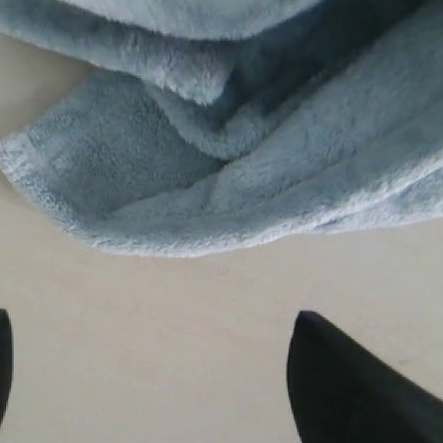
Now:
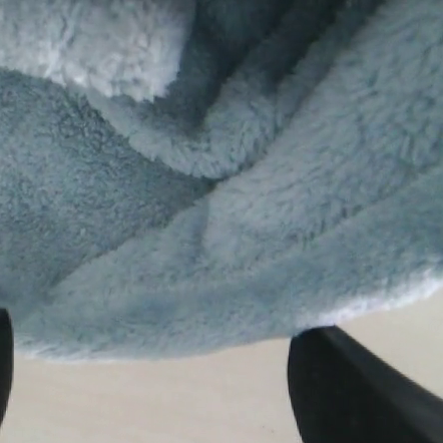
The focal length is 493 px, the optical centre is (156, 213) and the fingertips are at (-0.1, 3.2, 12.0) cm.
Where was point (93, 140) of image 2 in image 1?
[152, 127]
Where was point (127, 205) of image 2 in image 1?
[165, 171]
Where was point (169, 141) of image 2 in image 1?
[202, 134]
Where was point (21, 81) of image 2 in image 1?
[116, 84]
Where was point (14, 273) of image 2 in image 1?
[86, 199]
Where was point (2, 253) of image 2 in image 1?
[81, 186]
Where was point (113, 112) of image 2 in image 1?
[172, 112]
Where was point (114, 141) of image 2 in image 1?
[166, 130]
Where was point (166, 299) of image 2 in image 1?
[182, 222]
